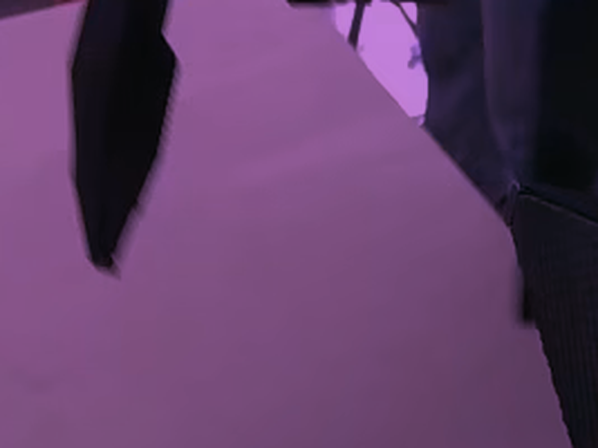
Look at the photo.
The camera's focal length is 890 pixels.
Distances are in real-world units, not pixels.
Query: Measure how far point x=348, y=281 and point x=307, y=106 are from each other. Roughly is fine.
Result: ~0.17 m
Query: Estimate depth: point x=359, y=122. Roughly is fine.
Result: ~0.47 m
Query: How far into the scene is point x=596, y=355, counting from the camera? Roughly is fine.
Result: ~0.09 m
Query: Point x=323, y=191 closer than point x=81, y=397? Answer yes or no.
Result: No
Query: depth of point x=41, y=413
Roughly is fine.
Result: ~0.29 m
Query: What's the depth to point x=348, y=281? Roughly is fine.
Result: ~0.35 m
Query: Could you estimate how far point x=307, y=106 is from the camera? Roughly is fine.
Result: ~0.50 m
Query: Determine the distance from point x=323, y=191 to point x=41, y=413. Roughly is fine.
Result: ~0.17 m
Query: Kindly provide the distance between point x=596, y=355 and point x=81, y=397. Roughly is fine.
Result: ~0.23 m
